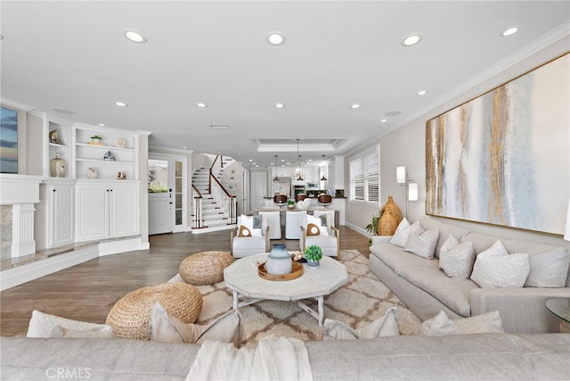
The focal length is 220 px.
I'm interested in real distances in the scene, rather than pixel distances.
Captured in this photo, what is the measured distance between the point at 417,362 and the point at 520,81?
2921 mm

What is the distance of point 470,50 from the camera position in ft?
7.09

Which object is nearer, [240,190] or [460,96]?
[460,96]

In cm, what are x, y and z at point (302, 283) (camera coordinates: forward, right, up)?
(219, 17, -91)

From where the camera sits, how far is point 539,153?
203cm

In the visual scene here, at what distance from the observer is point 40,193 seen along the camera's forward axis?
3855 millimetres

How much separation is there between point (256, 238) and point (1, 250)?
3760 millimetres

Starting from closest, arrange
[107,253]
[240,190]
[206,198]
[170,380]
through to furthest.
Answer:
[170,380], [107,253], [206,198], [240,190]

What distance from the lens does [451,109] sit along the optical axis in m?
3.09

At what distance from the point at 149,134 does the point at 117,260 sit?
2739 millimetres

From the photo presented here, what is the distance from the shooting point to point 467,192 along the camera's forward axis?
279 centimetres

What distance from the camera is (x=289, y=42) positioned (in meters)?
2.00

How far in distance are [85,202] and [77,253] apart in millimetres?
1018

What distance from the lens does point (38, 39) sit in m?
1.98

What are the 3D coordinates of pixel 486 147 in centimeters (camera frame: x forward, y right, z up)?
(252, 228, 48)

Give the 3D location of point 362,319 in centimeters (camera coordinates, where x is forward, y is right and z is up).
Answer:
(226, 79, -131)

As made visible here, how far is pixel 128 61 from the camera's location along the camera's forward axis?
7.52 feet

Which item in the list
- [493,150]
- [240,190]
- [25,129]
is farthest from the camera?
[240,190]

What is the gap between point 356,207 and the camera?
6.98 m

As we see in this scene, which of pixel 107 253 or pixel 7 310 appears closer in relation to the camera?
pixel 7 310

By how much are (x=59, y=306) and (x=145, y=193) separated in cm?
292

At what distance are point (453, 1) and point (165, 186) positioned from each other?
7.34 meters

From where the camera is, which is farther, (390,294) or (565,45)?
(390,294)
